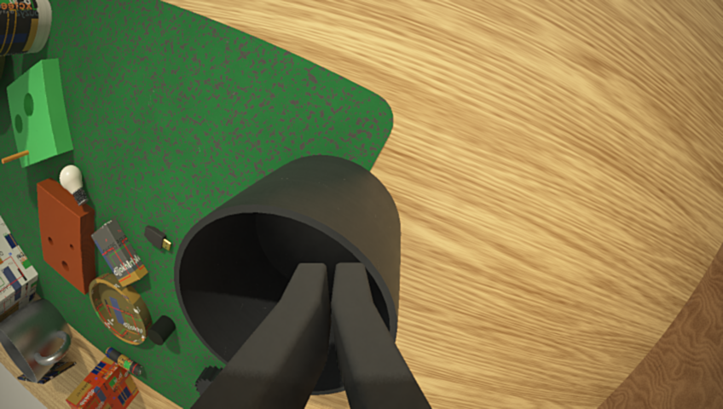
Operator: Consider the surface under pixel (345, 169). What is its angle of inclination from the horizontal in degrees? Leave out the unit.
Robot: 88
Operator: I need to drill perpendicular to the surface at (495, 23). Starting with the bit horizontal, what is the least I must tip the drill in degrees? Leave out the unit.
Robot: 90
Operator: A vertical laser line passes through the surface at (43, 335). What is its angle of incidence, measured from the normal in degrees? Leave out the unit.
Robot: 86
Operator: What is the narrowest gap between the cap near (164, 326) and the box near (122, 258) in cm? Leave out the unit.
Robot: 4
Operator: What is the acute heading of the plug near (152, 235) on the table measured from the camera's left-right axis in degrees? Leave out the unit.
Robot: 28
